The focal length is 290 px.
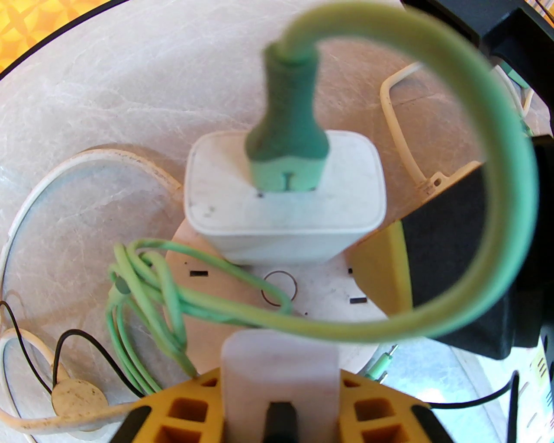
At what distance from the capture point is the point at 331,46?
18.3 cm

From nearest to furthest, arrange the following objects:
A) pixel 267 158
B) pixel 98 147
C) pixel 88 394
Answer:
1. pixel 267 158
2. pixel 88 394
3. pixel 98 147

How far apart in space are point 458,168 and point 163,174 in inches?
7.47

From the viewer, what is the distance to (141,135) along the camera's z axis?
163mm

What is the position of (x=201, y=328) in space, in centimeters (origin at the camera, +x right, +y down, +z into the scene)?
(-3.4, 4.6, 12.9)

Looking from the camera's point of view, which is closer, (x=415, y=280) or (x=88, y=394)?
(x=415, y=280)

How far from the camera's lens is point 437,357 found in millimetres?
138

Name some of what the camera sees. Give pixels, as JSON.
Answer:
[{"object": "green cable", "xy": [497, 173]}]

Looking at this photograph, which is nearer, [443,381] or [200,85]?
[443,381]

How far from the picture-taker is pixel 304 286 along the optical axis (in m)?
0.126

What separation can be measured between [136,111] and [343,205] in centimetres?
16.9

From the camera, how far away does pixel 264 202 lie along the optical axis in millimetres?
62

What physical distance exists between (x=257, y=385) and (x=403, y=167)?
15.2 cm

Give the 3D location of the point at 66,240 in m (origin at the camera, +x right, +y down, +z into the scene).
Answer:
(-0.132, 0.006, 0.148)

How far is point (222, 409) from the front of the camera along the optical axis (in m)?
0.063

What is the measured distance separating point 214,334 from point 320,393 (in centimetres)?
7.9

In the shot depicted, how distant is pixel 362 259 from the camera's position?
0.106 meters

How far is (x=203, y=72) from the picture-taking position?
0.573 ft
